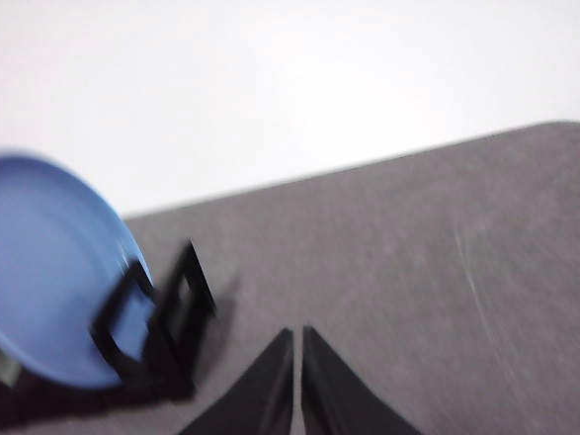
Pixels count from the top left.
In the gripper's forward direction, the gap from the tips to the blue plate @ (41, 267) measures 0.229 metres.
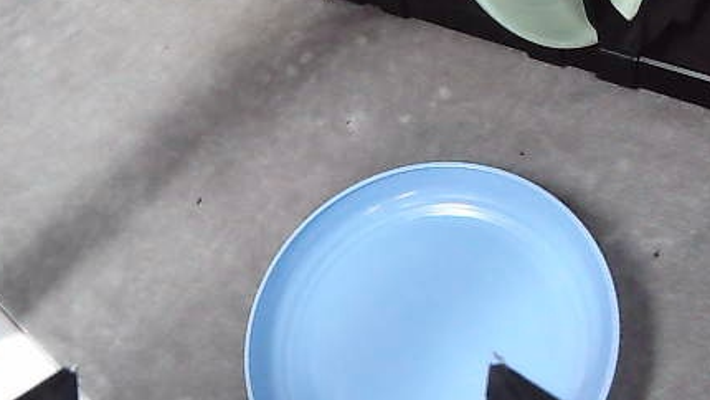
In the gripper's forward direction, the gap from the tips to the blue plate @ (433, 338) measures 0.244 metres.
